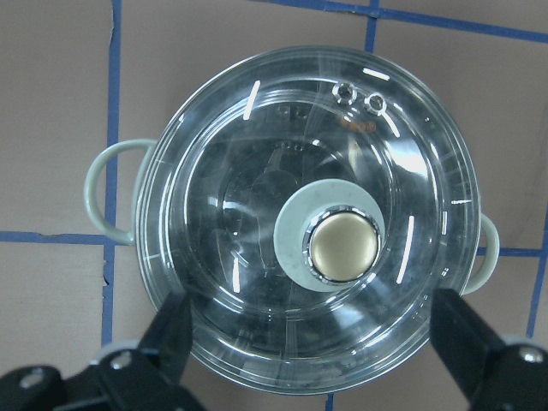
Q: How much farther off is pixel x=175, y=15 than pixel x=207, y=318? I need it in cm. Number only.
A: 7.3
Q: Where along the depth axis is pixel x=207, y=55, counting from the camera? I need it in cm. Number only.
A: 37.5
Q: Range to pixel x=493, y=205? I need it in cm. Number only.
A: 44.8
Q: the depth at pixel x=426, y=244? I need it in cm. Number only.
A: 30.6
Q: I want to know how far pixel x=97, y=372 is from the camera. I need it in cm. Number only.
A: 9.6
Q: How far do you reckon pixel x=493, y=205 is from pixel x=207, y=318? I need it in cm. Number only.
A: 34.0
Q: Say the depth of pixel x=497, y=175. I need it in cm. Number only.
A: 44.3
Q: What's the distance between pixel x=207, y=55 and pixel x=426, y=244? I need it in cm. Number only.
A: 25.7
